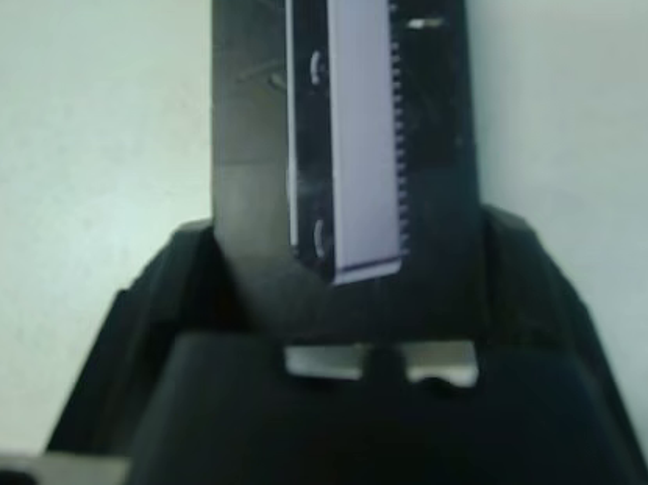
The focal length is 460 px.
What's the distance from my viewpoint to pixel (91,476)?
5 centimeters
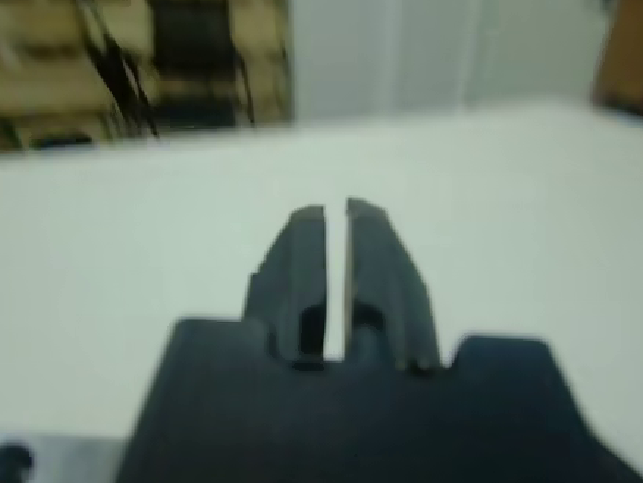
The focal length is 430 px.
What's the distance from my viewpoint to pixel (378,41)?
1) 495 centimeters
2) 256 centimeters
2) 256 centimeters
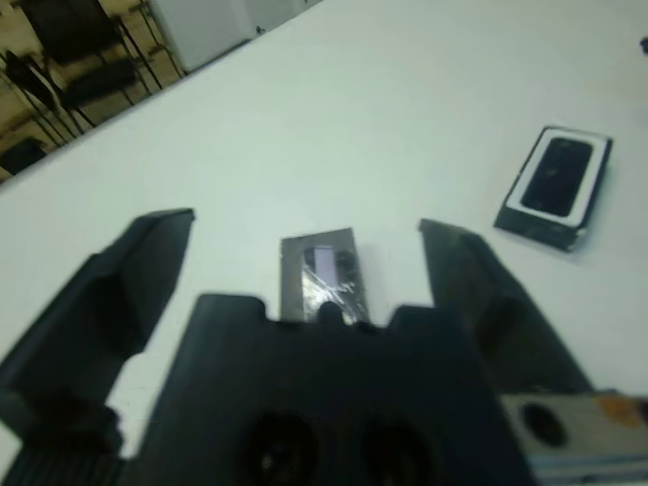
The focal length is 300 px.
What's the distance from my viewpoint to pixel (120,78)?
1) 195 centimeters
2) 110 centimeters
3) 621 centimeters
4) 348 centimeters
1) 195 centimeters
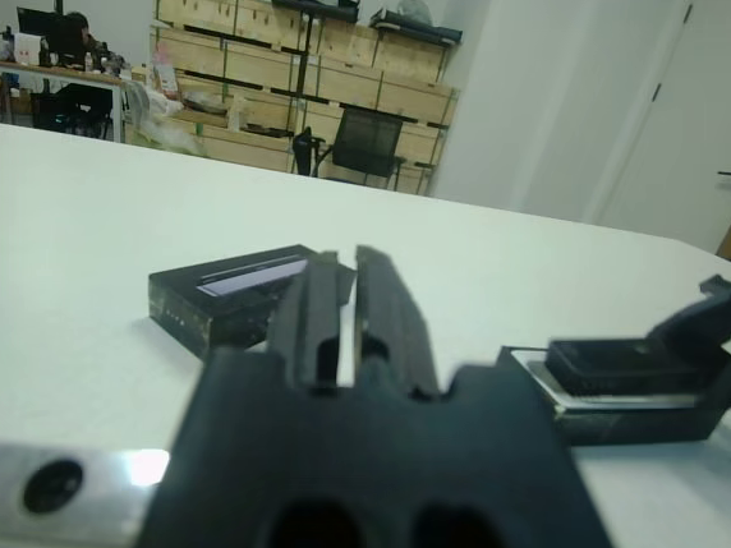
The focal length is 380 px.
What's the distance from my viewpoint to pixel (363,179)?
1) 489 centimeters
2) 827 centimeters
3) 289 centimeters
3) 289 centimeters
